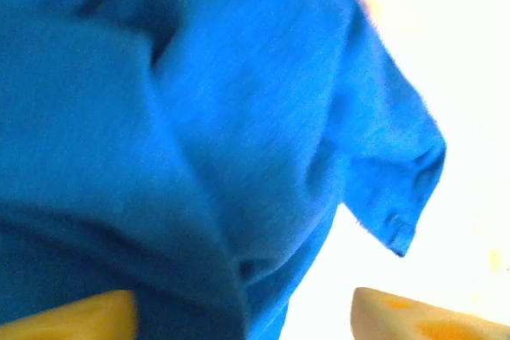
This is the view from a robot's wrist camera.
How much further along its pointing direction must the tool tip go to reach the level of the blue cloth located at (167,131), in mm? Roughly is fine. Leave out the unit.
36
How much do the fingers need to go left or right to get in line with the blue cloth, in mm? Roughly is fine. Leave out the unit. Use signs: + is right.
-24
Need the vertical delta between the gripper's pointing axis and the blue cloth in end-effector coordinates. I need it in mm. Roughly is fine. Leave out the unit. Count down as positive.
-38
